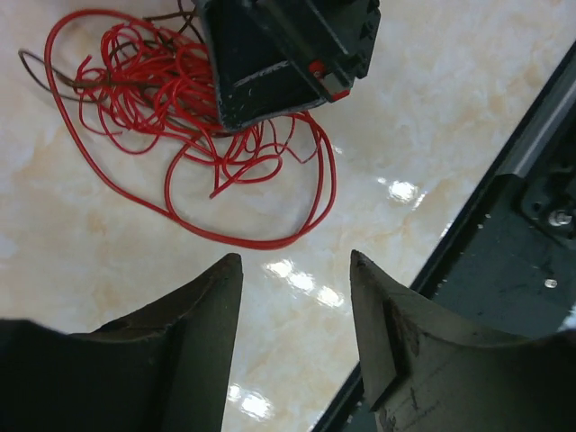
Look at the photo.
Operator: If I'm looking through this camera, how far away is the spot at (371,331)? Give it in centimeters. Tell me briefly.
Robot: The spot at (371,331) lies at roughly 10.5 cm from the camera.
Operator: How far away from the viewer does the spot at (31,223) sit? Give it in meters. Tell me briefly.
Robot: The spot at (31,223) lies at roughly 0.215 m from the camera.
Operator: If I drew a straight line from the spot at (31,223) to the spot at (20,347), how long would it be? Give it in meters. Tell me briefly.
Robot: Between the spot at (31,223) and the spot at (20,347), the distance is 0.224 m.
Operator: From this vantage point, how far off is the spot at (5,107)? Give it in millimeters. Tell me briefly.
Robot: From where the picture was taken, the spot at (5,107) is about 206 mm away.
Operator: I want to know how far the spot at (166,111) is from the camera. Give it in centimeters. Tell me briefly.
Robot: Looking through the camera, the spot at (166,111) is about 20.8 cm away.
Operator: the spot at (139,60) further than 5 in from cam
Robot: Yep.
